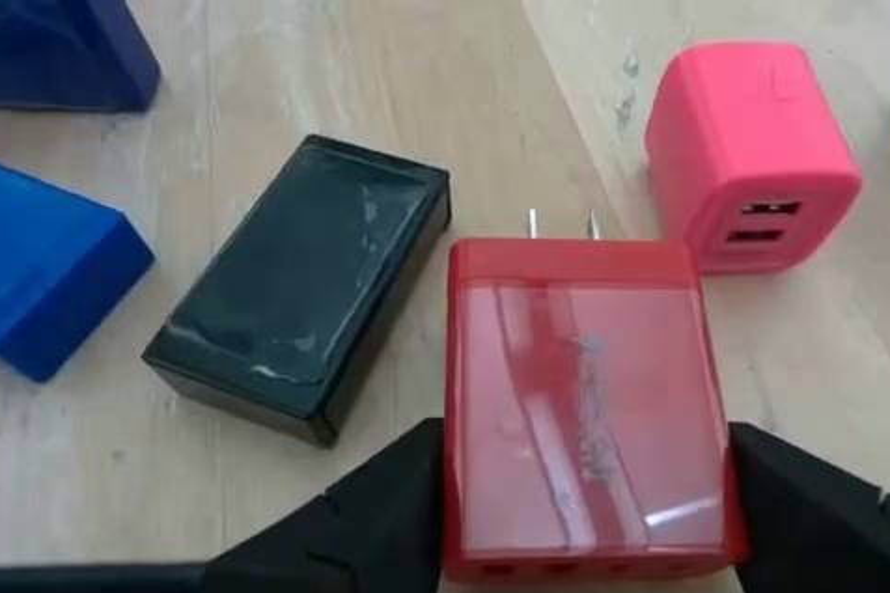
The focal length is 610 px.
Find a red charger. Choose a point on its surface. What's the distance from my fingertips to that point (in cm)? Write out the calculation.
Where the fingertips would meet: pixel (580, 442), depth ≈ 10.9 cm
Red charger: pixel (584, 422), depth ≈ 8.9 cm
Forward = object depth - fingertip depth = 8.9 - 10.9 = -2.0 cm
Right of the fingertips ≈ -0.1 cm
Down from the fingertips ≈ -0.6 cm
Distance = √(forward² + right² + down²) = √((-2.0)² + (-0.1)² + (-0.6)²) = 2.1 cm
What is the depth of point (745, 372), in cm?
12.6
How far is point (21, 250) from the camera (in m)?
0.111
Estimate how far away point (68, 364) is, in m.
0.118
